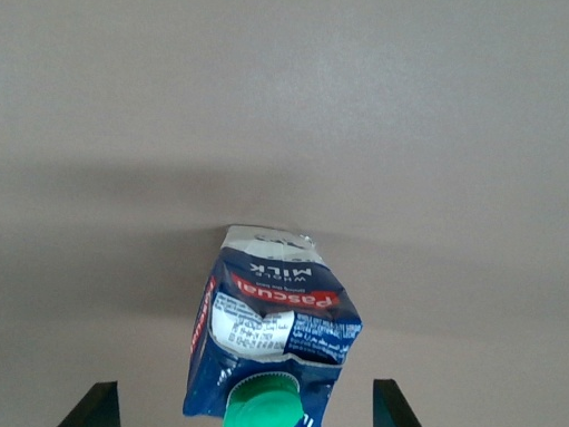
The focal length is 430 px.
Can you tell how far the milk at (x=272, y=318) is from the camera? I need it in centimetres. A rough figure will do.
17 cm

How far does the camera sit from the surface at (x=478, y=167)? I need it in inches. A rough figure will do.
15 in

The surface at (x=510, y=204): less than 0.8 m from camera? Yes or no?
yes

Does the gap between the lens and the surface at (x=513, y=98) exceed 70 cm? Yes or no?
no

